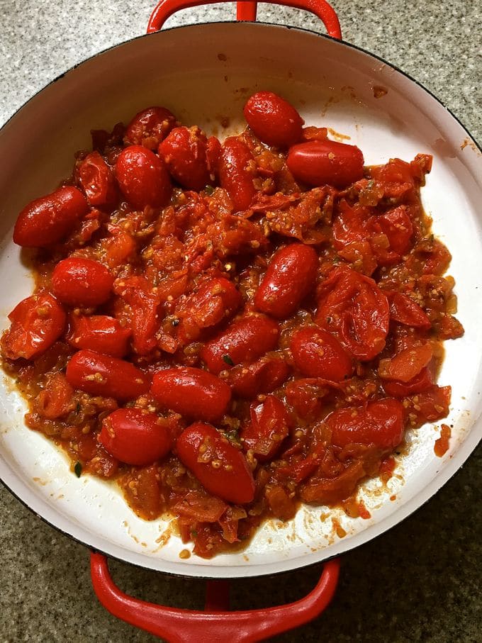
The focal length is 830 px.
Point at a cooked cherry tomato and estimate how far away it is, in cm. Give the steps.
Pixel: (354, 312)
Opposite edges: (333, 269), (375, 355)
Size in the image = √((375 − 333)² + (355 − 269)²) = 96 px
Real size ≈ 5.2 cm
Depth = focal length × real size / size in the image = 830 × 5.2 / 96 = 45.0 cm
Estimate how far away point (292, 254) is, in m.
0.447
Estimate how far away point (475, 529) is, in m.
0.473
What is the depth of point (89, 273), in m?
0.456
